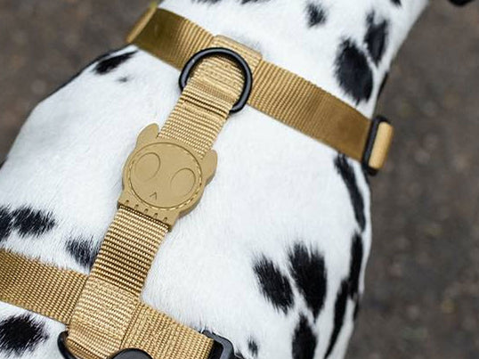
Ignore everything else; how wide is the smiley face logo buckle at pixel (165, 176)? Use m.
about 0.045 m
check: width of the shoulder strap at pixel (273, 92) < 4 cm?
yes
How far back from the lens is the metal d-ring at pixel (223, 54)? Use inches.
about 23.0 in
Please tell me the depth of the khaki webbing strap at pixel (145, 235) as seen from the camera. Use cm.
about 53.9 cm
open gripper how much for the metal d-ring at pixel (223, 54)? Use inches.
about 1.3 in
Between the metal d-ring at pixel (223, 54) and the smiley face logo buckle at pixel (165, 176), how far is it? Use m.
about 0.077 m
